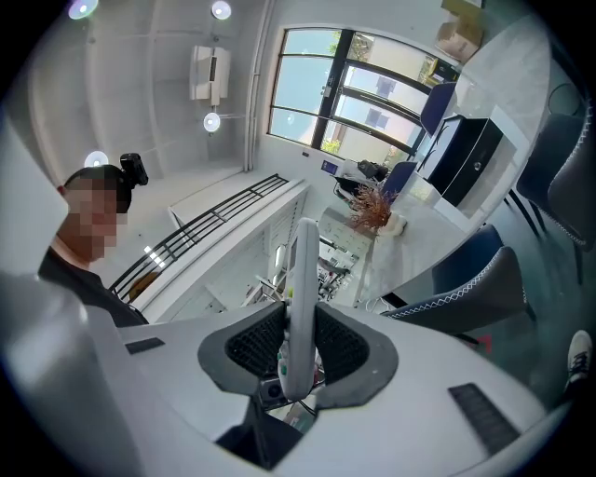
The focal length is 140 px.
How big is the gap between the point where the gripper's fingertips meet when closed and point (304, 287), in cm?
1.8

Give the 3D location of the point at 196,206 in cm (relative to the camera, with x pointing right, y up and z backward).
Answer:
(-262.2, 67.3, -313.1)

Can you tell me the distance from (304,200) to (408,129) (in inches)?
142.06

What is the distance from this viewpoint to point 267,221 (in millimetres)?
3191

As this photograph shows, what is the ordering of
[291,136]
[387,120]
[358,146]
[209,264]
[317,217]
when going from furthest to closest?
[317,217] → [291,136] → [358,146] → [387,120] → [209,264]

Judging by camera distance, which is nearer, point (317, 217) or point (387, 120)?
point (387, 120)

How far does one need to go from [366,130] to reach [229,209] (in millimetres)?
3930

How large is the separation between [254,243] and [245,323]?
11.809ft

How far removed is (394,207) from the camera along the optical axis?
777mm

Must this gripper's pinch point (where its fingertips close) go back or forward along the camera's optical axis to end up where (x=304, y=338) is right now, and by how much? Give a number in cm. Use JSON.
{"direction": "back", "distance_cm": 1.9}

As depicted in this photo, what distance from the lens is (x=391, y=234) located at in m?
0.545

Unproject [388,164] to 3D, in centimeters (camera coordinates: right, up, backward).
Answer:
(233.6, 176.7, -307.6)

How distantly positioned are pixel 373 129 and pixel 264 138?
3233 mm

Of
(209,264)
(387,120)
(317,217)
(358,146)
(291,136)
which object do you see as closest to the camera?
(209,264)

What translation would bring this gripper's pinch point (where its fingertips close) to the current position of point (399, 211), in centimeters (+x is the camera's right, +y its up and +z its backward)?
(56.0, 17.1, -56.9)

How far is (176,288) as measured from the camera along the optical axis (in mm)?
1709

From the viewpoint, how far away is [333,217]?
166.00 inches

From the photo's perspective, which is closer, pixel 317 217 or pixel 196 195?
pixel 196 195

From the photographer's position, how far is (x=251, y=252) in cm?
349.5

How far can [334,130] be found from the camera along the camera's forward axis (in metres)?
3.198

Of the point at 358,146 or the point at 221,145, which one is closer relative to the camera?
the point at 358,146

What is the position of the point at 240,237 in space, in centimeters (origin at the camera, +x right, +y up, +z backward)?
(-113.7, -9.0, -263.6)

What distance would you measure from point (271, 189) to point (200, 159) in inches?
94.36

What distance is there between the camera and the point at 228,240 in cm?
252.6

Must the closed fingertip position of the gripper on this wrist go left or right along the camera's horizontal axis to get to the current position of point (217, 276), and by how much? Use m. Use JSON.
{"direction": "left", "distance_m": 1.667}

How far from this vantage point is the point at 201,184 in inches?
142.65

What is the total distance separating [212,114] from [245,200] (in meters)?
2.479
